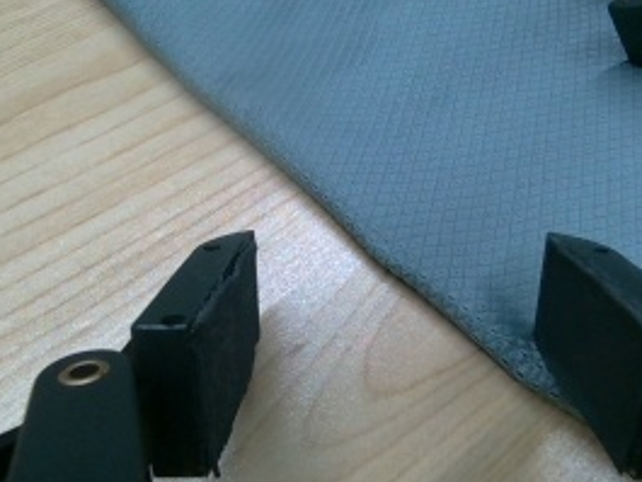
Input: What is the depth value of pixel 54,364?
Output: Depth: 6.5 centimetres.
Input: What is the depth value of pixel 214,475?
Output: Depth: 9.5 centimetres.
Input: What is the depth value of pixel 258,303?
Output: Depth: 10.1 centimetres.
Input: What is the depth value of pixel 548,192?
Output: Depth: 12.3 centimetres.
